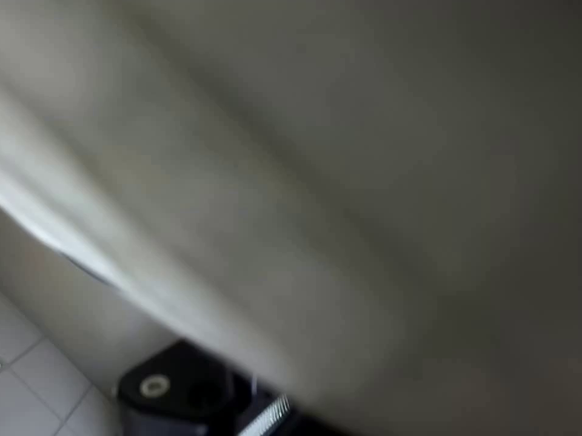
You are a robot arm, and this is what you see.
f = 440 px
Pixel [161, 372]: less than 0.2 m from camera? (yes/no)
Yes
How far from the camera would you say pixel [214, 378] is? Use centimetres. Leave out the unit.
8.9
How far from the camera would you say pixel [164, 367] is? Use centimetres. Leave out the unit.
9.0
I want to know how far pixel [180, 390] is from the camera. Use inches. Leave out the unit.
3.3
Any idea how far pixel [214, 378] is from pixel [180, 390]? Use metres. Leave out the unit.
0.007
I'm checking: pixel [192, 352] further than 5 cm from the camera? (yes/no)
Yes
